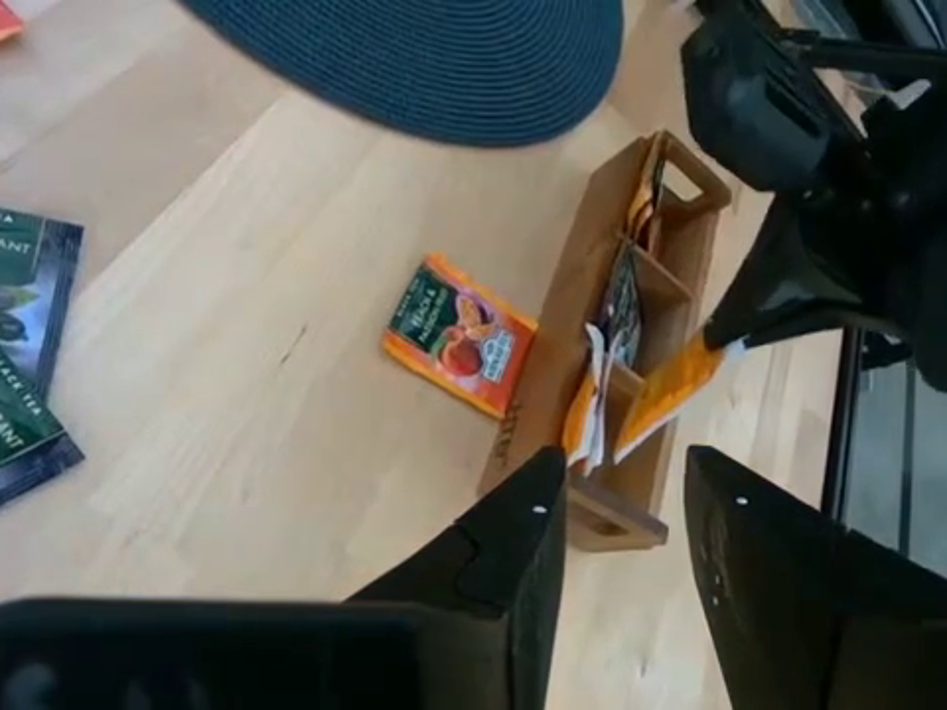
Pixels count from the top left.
Question: Does the orange-red packet near (456, 336) fit in 10 cm of space side to side? Return a boolean.
Answer: true

Question: Say how far the wooden box near (596, 496) is from the orange-red packet near (456, 336). I need it in centimetres.
Answer: 11.2 cm

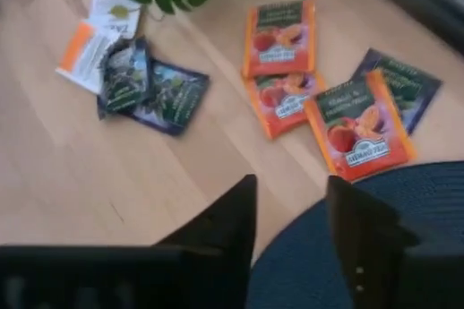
Question: Does the orange packet near (361, 137) fit in 8 cm of space side to side? Return a boolean.
Answer: true

Question: Say how far the dark packet near (126, 65) is from the orange-red packet near (279, 90). I need it in centimetres.
Answer: 15.7 cm

